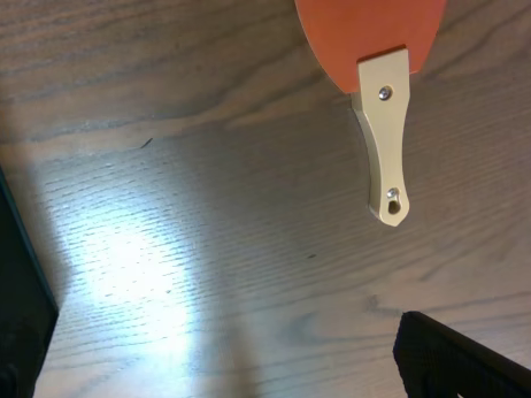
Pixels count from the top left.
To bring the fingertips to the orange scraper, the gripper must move 10 centimeters to the right, 7 centimeters up and 18 centimeters forward.
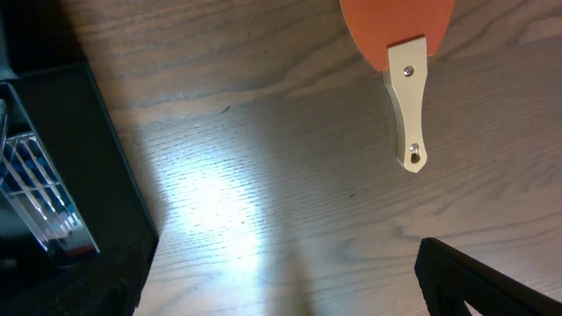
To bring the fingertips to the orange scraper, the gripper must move 10 centimeters to the right, 7 centimeters up and 18 centimeters forward.
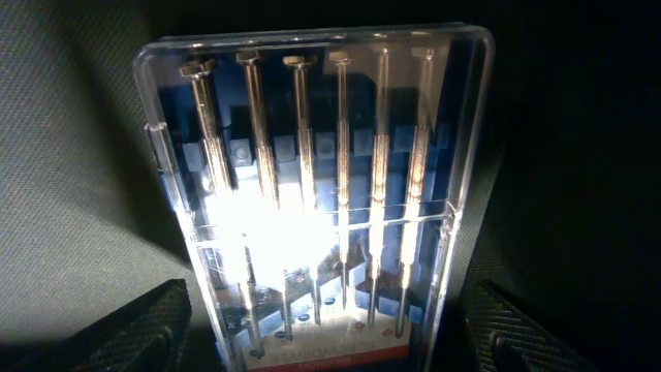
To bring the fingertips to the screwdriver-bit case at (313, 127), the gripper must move 0 centimeters to the left, 5 centimeters up and 0 centimeters forward.
